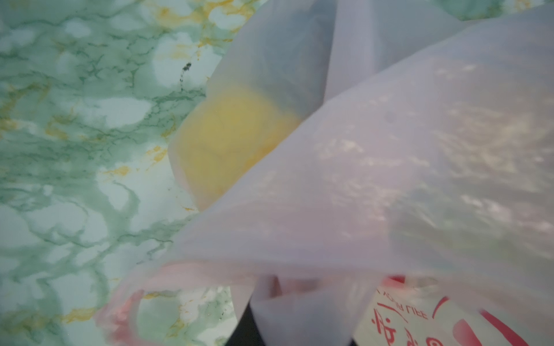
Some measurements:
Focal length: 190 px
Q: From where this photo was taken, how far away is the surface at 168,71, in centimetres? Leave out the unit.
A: 16.1
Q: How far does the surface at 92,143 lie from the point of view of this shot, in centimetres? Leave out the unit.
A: 15.8
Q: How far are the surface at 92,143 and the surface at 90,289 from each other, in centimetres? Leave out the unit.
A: 11.6
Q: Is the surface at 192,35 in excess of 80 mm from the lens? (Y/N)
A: Y
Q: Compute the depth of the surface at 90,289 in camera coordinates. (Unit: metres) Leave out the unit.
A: 0.164
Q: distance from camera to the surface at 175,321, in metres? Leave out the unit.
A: 0.173
